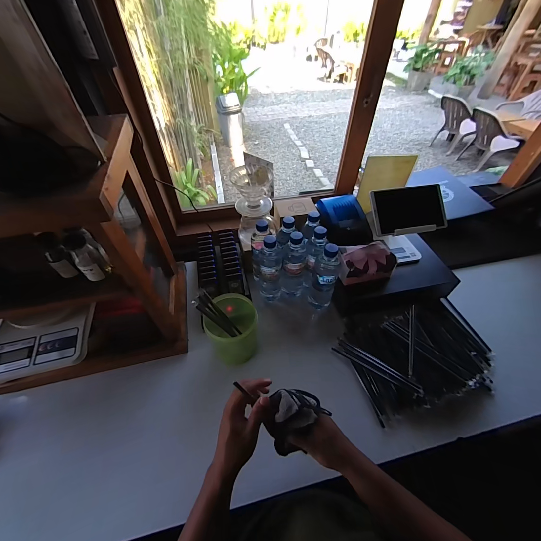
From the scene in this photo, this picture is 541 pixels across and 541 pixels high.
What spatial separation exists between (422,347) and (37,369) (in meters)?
0.790

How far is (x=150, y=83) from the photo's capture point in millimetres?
2181

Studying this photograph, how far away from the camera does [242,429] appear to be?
0.380 m

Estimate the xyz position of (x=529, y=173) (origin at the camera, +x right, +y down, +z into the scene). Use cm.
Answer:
(101.0, -37.6, 96.9)

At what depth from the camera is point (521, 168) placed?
3.215 ft

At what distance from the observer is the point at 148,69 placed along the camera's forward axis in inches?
83.63

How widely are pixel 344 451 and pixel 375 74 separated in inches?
35.31

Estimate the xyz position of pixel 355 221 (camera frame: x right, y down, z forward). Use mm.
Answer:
(249, -142, 727)

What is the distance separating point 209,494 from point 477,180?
155.1cm

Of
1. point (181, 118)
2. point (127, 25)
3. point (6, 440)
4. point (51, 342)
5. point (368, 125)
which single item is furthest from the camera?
point (181, 118)

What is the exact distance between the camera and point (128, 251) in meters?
0.431

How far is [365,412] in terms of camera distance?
21.56 inches

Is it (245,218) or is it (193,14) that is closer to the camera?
(245,218)

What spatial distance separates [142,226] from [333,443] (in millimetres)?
571

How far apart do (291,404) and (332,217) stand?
1.668 feet

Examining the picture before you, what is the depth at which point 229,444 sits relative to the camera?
0.376 metres

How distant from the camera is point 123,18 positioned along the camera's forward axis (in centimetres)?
185.0

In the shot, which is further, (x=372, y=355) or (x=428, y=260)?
(x=428, y=260)

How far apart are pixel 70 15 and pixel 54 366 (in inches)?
23.77

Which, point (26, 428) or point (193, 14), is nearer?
point (26, 428)

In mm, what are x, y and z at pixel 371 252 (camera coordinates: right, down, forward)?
(261, -47, 644)

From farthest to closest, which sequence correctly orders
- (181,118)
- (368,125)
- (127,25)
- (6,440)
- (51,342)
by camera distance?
1. (181,118)
2. (127,25)
3. (368,125)
4. (6,440)
5. (51,342)

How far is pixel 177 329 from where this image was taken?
0.637 m
